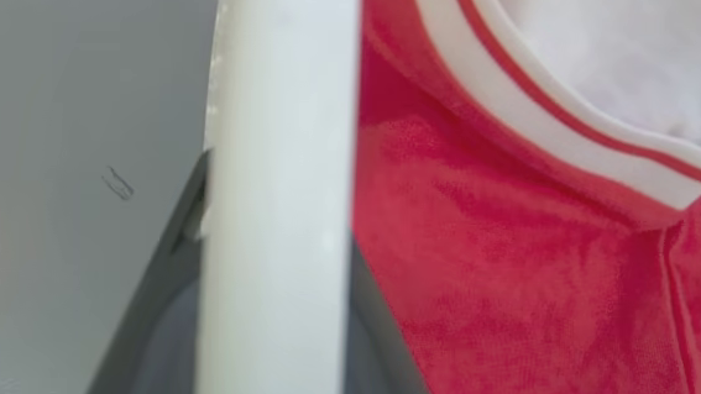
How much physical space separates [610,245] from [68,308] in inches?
11.94

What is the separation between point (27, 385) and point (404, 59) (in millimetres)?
324

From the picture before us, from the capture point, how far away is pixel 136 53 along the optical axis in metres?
0.354

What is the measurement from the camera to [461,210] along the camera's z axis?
147 mm

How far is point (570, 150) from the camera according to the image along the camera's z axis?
14.2 centimetres

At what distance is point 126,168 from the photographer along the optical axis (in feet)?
1.175

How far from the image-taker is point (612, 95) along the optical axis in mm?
141

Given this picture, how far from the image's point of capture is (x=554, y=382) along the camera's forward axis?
0.520 feet

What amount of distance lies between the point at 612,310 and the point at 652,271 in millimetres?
13

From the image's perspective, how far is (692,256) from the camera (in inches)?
6.37

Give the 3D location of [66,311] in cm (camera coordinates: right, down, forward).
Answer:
(-17.0, 7.1, 34.8)

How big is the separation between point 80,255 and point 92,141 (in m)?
0.070

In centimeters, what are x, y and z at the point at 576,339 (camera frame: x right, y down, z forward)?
(5.3, 3.3, 15.9)

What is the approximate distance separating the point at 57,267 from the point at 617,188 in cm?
30.9

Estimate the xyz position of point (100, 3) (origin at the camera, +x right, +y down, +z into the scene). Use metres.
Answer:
(-0.152, -0.119, 0.342)

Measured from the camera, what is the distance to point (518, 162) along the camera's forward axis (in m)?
0.147

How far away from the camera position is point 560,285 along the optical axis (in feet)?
0.514

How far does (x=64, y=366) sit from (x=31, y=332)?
29 millimetres
